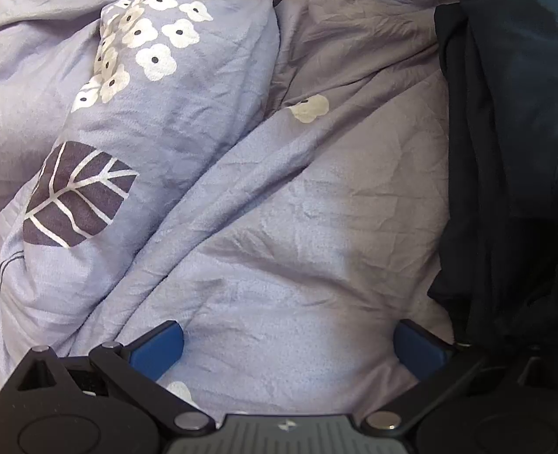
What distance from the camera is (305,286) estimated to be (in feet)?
0.447

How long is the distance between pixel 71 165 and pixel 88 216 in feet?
0.104

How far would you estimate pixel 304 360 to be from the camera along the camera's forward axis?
0.115 m

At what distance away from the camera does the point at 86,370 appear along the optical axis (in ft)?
0.249

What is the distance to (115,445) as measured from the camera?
0.046 meters

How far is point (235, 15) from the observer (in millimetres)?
201

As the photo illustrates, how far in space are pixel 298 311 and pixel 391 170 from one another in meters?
0.086

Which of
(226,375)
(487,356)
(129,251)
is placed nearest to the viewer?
(487,356)

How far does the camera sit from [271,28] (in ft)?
0.734

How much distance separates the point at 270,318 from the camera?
0.129 meters

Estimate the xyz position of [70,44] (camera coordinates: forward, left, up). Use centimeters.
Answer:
(21.3, 18.7, 16.6)

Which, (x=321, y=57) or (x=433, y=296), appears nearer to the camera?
(x=433, y=296)

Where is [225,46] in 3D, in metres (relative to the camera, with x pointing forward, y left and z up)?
(0.190, 0.036, 0.120)

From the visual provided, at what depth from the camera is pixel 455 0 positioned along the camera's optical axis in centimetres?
18.2

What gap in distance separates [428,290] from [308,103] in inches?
5.90

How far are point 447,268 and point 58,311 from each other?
21.0 centimetres

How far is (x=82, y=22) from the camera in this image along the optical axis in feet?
0.763

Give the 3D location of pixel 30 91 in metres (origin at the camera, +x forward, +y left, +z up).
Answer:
(0.190, 0.201, 0.114)

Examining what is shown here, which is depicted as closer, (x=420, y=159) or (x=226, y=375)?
(x=226, y=375)

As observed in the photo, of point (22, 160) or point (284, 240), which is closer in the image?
point (284, 240)

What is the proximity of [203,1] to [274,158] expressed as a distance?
0.135 metres

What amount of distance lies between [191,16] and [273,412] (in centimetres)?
22.8

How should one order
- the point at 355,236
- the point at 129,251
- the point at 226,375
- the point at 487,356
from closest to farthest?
the point at 487,356 < the point at 226,375 < the point at 355,236 < the point at 129,251
